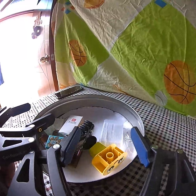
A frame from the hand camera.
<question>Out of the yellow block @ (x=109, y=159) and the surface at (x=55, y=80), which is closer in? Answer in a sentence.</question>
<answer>The nearer to the camera, of the yellow block @ (x=109, y=159) and the surface at (x=55, y=80), is the yellow block @ (x=109, y=159).</answer>
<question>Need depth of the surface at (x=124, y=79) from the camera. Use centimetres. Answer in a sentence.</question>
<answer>From where the picture was taken, the surface at (x=124, y=79) is about 39.3 centimetres away.</answer>
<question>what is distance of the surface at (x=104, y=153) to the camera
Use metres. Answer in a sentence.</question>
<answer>The surface at (x=104, y=153) sits 0.141 metres from the camera.</answer>
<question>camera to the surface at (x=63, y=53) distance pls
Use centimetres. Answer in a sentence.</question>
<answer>In this image, the depth of the surface at (x=63, y=53) is roughly 55.0 centimetres.</answer>
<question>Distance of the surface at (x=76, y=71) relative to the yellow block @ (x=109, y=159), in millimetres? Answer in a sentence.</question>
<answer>The distance of the yellow block @ (x=109, y=159) from the surface at (x=76, y=71) is about 496 millimetres.</answer>
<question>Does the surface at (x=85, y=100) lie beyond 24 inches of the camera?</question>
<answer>no</answer>
